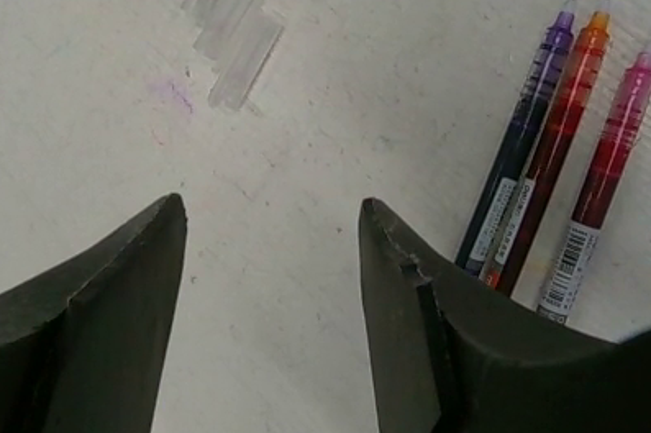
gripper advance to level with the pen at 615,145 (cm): 4
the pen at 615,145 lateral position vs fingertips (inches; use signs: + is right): 4
